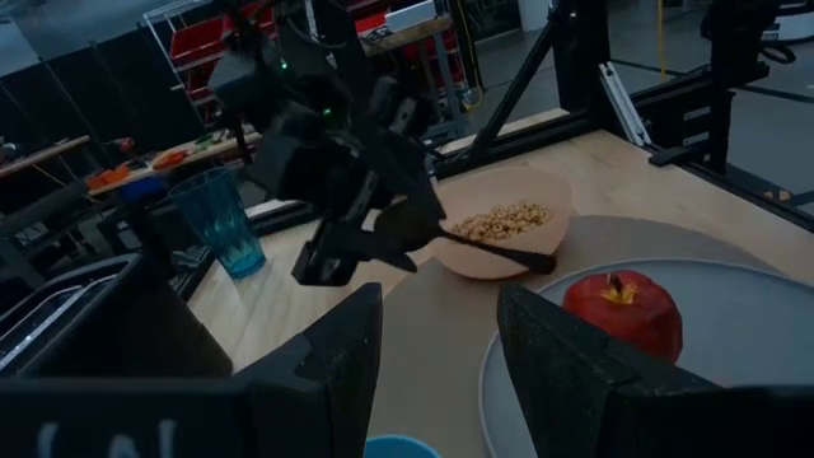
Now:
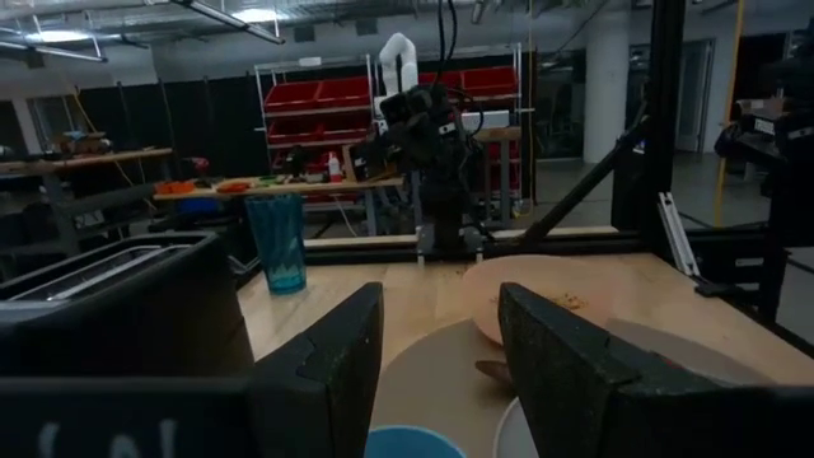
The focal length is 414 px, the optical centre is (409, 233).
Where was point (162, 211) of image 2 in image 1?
[108, 203]
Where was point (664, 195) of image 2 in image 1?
[605, 66]
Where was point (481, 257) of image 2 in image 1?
[435, 180]
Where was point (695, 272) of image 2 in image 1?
[646, 141]
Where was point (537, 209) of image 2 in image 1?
[486, 96]
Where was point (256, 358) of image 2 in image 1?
[237, 357]
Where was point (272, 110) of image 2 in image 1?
[182, 61]
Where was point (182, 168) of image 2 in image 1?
[108, 153]
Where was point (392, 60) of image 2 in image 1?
out of view
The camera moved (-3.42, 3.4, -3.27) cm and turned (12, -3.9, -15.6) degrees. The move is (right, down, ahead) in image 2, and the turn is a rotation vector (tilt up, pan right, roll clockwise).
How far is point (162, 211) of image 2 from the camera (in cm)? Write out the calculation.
Same point in image 1: (108, 203)
Lens distortion: small
With the camera's turn undone = (108, 203) rotated by (-12, 3.9, 15.6) degrees = (159, 216)
Shift in y = 216 - 211 = 5 px, too small to triangulate
Depth by eye ~ 333.3 cm
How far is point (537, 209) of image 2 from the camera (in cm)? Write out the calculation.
Same point in image 1: (486, 96)
Lens distortion: small
With the camera's turn undone = (486, 96) rotated by (-12, 3.9, 15.6) degrees = (534, 213)
Shift in y = 213 - 209 = 4 px, too small to triangulate
Depth by eye ~ 412.0 cm
